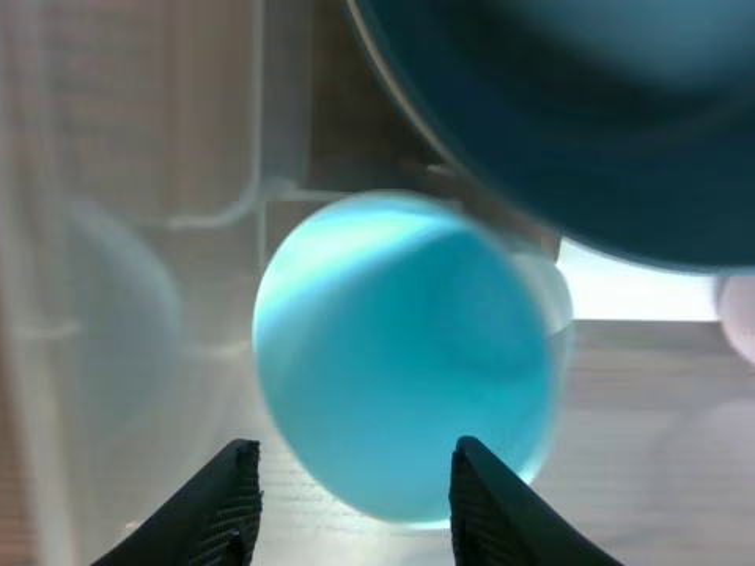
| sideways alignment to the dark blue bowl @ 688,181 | right: 0.092 m |
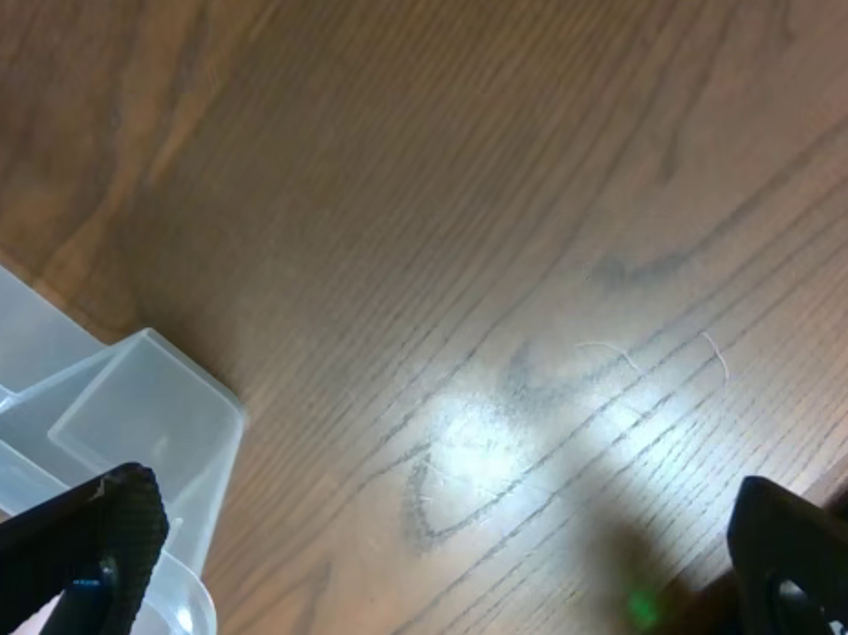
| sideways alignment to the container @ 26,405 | left: 0.198 m |
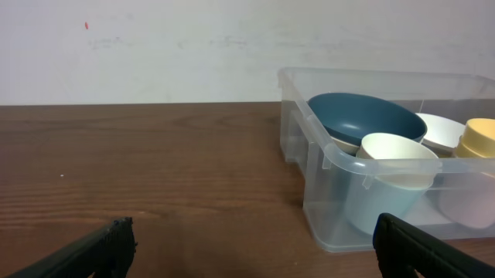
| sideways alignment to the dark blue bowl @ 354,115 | right: 0.185 m |
